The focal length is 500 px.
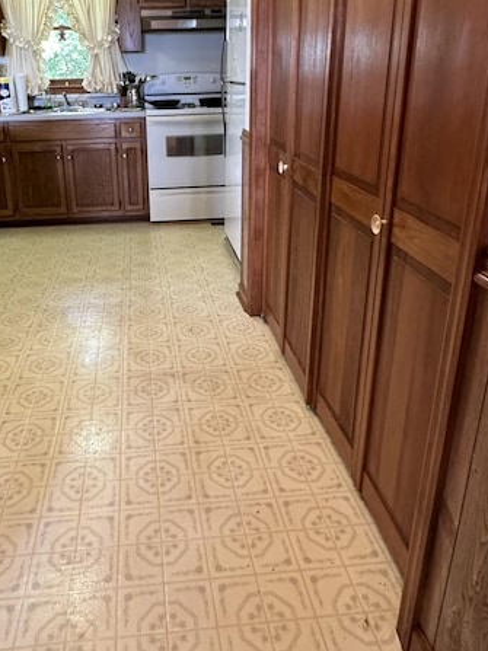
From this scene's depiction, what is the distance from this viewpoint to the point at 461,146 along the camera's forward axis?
90cm

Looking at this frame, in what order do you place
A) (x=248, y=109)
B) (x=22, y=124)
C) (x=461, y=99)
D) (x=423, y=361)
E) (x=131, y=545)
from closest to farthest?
(x=461, y=99), (x=423, y=361), (x=131, y=545), (x=248, y=109), (x=22, y=124)

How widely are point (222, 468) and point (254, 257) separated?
3.54ft

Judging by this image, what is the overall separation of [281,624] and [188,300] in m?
1.67

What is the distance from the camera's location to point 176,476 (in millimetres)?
1638

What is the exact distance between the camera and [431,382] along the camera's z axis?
44.5 inches

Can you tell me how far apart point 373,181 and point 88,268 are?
2.25 meters

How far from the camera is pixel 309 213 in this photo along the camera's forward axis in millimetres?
1740

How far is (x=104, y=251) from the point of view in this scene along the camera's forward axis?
132 inches

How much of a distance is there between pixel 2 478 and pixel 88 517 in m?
0.34

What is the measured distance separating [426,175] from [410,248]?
17cm

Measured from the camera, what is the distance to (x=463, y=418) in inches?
38.1

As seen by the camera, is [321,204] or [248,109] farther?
[248,109]

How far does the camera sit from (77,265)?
10.2 feet

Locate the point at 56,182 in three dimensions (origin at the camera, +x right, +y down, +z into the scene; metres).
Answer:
(-1.51, -1.15, 3.64)

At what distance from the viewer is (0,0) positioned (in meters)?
3.40

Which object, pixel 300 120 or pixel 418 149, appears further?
pixel 300 120

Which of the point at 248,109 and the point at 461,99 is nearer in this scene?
the point at 461,99

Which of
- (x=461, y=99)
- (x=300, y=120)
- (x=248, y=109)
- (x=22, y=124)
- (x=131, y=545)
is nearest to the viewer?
(x=461, y=99)

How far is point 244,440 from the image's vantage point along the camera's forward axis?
179 centimetres

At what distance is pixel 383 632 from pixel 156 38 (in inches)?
161

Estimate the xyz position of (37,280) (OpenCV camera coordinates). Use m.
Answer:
(-1.28, -0.29, 2.88)

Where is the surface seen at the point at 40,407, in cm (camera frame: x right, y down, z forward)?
(-79, 29, 187)
